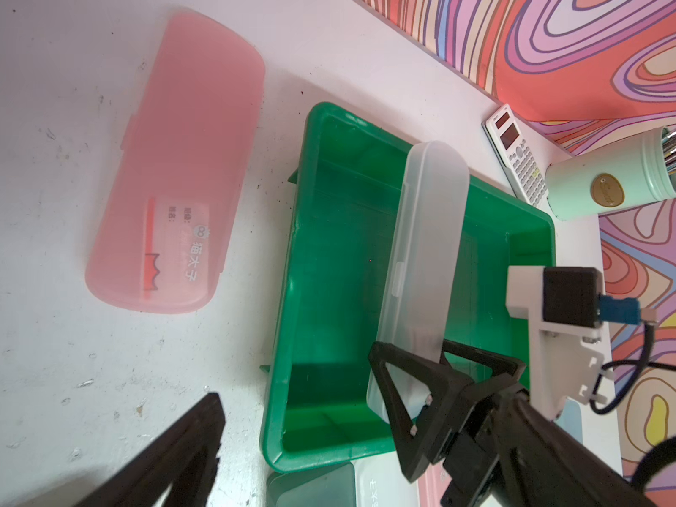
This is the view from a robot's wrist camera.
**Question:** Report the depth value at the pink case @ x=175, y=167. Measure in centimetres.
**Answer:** 21cm.

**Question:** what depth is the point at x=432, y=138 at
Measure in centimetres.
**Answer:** 37cm.

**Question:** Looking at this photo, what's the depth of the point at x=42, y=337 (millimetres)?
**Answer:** 185mm.

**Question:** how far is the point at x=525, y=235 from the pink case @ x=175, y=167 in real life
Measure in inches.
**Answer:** 17in.

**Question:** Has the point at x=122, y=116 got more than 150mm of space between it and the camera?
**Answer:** Yes.

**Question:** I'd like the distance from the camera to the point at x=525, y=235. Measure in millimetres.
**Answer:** 394mm.

